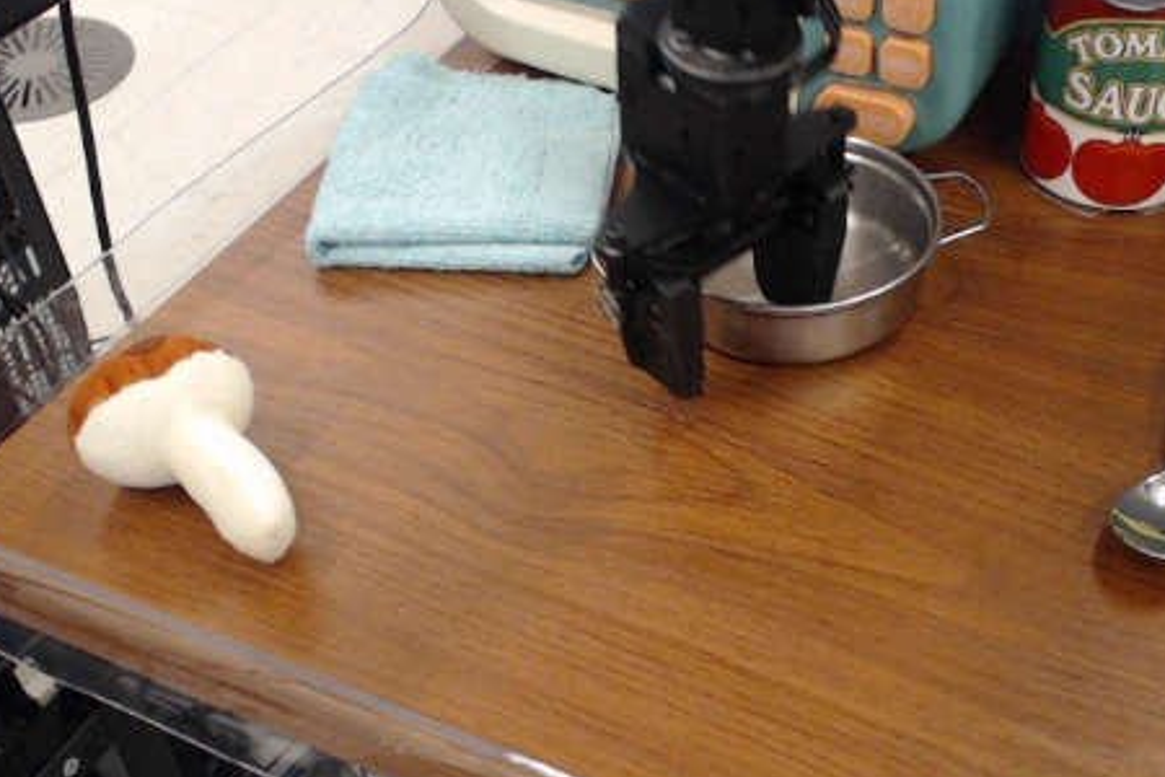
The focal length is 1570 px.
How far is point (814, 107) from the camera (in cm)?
49.0
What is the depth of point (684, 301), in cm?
46.0
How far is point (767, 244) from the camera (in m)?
0.52
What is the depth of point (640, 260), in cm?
45.5
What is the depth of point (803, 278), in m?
0.51
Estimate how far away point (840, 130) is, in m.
0.48
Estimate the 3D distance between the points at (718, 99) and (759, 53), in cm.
1.8
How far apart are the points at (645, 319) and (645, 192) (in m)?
0.04
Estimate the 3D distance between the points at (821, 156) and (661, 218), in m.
0.07
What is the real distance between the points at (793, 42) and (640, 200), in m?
0.06
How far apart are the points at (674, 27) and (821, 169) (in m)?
0.07
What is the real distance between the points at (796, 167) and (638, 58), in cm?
5.8
